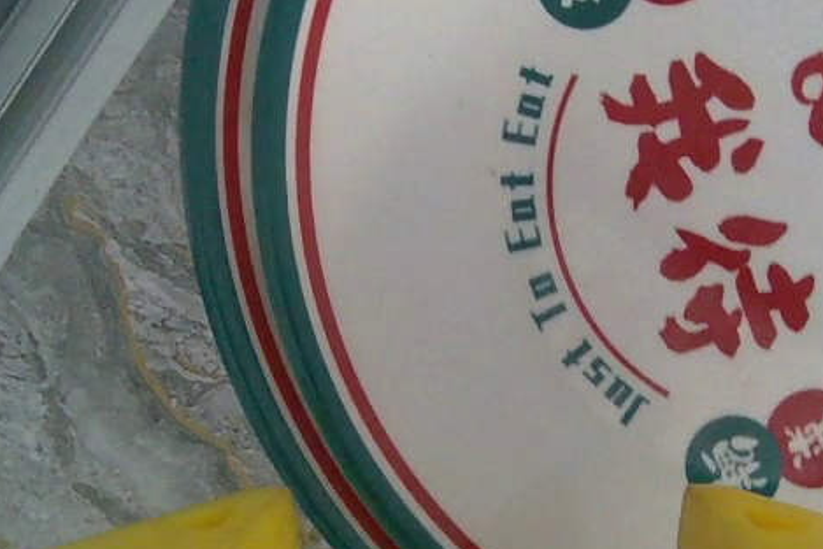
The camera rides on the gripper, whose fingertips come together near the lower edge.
[request] The gripper must shift which way to line up with the frame rail near <32, 90>, left or right?
[reply] left
[request] How far above or below the gripper's pointing line is the round white plate near <488, 195> in the wrist camera image? [cm] Use signs: + is down.
[reply] -3.4
[request] How far must you still advance to be level with the frame rail near <32, 90>? [cm]
[reply] 9.8
